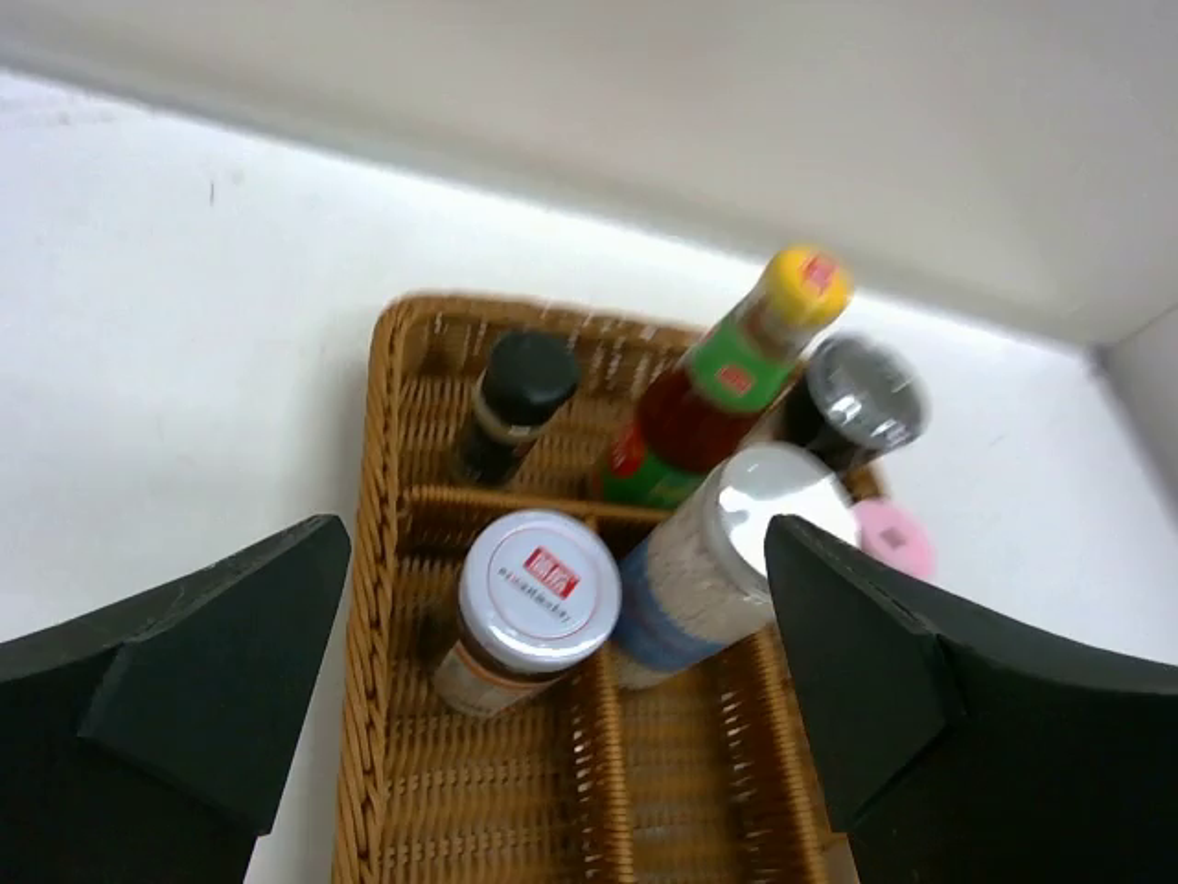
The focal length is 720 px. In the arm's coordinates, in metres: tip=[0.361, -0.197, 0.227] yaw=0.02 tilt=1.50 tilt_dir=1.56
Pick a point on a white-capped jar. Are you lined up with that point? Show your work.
White-capped jar: pixel (538, 584)
Going straight down, the gripper lands at: (393, 748)
Error right in the image ≈ 0.034 m
Error up in the image ≈ 0.042 m
Image right, in the arm's axes = (cos(yaw), sin(yaw)) = (cos(0.02), sin(0.02)) = (1.000, 0.020)
Image up, in the arm's axes = (-sin(yaw), cos(yaw)) = (-0.020, 1.000)
Move = error right * image right + error up * image up = 0.034 * (1.000, 0.020) + 0.042 * (-0.020, 1.000) = (0.033, 0.043) m
Target = tip + move = (0.361, -0.197) + (0.033, 0.043) = (0.394, -0.154) m
Length of the move = sqrt(0.033^2 + 0.043^2) = 0.054 m
Lined up (within 0.02 m)? 0.054 >= 0.02, so no
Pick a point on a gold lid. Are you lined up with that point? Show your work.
Gold lid: pixel (807, 286)
Going straight down, the gripper lands at: (393, 748)
Error right in the image ≈ 0.102 m
Error up in the image ≈ 0.129 m
Image right, in the arm's axes = (cos(yaw), sin(yaw)) = (cos(0.02), sin(0.02)) = (1.000, 0.020)
Image up, in the arm's axes = (-sin(yaw), cos(yaw)) = (-0.020, 1.000)
Move = error right * image right + error up * image up = 0.102 * (1.000, 0.020) + 0.129 * (-0.020, 1.000) = (0.099, 0.131) m
Target = tip + move = (0.361, -0.197) + (0.099, 0.131) = (0.460, -0.066) m
Length of the move = sqrt(0.099^2 + 0.131^2) = 0.164 m
Lined up (within 0.02 m)? 0.164 >= 0.02, so no
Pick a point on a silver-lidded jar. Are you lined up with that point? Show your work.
Silver-lidded jar: pixel (853, 409)
Going straight down, the gripper lands at: (393, 748)
Error right in the image ≈ 0.168 m
Error up in the image ≈ 0.131 m
Image right, in the arm's axes = (cos(yaw), sin(yaw)) = (cos(0.02), sin(0.02)) = (1.000, 0.020)
Image up, in the arm's axes = (-sin(yaw), cos(yaw)) = (-0.020, 1.000)
Move = error right * image right + error up * image up = 0.168 * (1.000, 0.020) + 0.131 * (-0.020, 1.000) = (0.165, 0.134) m
Target = tip + move = (0.361, -0.197) + (0.165, 0.134) = (0.526, -0.063) m
Length of the move = sqrt(0.165^2 + 0.134^2) = 0.213 m
Lined up (within 0.02 m)? 0.213 >= 0.02, so no
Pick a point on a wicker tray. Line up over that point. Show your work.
Wicker tray: pixel (681, 781)
Going straight down, the gripper lands at: (393, 748)
Error right in the image ≈ 0.139 m
Error up in the image ≈ -0.005 m
Image right, in the arm's axes = (cos(yaw), sin(yaw)) = (cos(0.02), sin(0.02)) = (1.000, 0.020)
Image up, in the arm's axes = (-sin(yaw), cos(yaw)) = (-0.020, 1.000)
Move = error right * image right + error up * image up = 0.139 * (1.000, 0.020) + (-0.005) * (-0.020, 1.000) = (0.139, -0.002) m
Target = tip + move = (0.361, -0.197) + (0.139, -0.002) = (0.500, -0.199) m
Length of the move = sqrt(0.139^2 + (-0.002)^2) = 0.139 m
Lined up already (within 0.02 m)? 0.139 >= 0.02, so no
